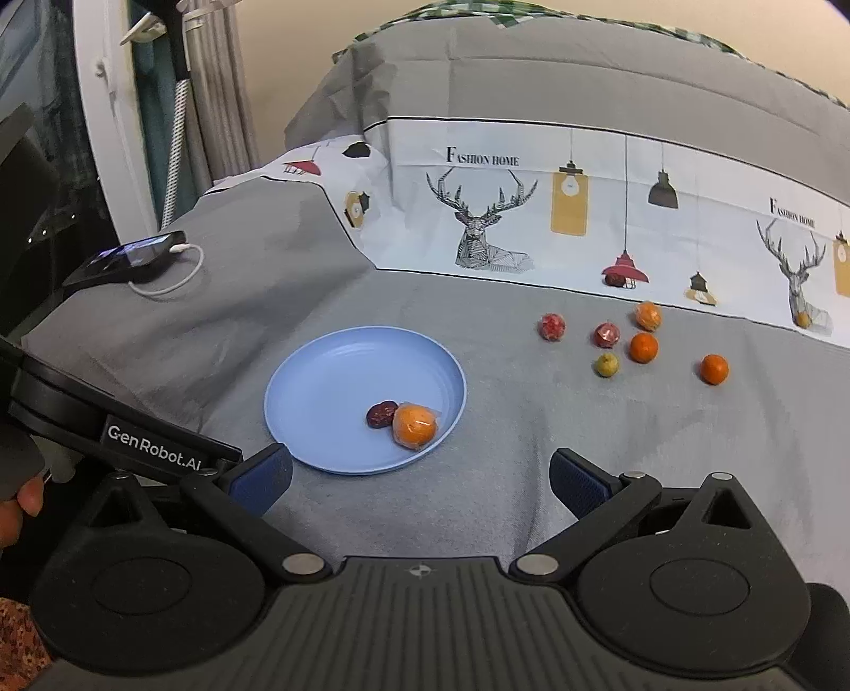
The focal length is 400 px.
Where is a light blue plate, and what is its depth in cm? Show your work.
Location: (323, 389)
Opposite edges: (266, 420), (465, 380)
Apparent span = √((465 − 266)² + (420 − 380)²) = 203 px
Actual span ≈ 19.9 cm
Distance from the camera = focal length × actual span / apparent span = 400 × 19.9 / 203 = 39.2 cm
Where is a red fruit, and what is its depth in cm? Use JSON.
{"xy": [550, 327], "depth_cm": 47.0}
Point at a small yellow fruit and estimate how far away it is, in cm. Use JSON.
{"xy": [606, 365], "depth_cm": 40.9}
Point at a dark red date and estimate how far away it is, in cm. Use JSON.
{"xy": [379, 416], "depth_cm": 36.5}
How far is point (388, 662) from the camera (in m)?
0.037
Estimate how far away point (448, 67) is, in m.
0.585
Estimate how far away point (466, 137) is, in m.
0.625
